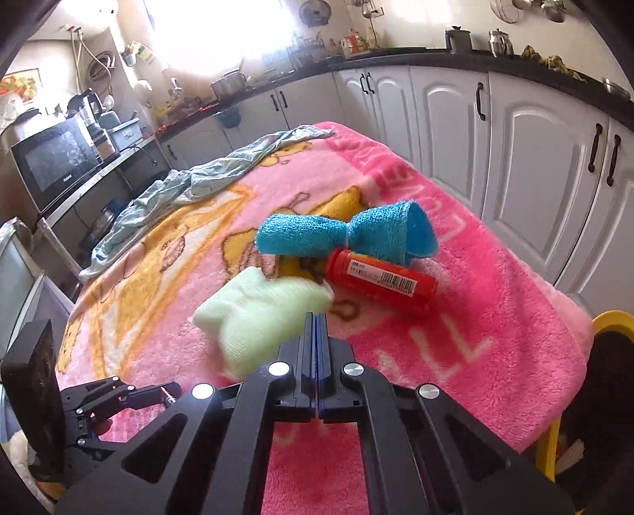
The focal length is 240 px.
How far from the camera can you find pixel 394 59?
0.723 meters

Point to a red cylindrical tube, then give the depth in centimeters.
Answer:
[382, 279], 17.8 centimeters

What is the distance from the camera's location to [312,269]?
0.245 metres

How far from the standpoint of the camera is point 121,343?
0.247 metres

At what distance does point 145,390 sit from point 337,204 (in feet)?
0.962

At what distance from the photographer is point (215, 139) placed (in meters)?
1.372

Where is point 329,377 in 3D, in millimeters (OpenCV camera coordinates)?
(5, 42, 81)

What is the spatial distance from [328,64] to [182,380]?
1841 millimetres

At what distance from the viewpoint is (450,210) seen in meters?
0.246

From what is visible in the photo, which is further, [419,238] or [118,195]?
[118,195]

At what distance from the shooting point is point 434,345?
157mm

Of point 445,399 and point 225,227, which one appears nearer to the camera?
point 445,399

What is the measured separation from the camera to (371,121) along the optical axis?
125.0 centimetres

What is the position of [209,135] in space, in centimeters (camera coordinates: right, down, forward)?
(-69.4, -82.6, 134.4)

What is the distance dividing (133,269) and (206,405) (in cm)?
44.8

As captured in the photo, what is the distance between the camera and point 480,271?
17.8 centimetres

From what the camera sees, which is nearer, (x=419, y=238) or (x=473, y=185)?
(x=419, y=238)

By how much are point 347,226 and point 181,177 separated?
20.85 inches
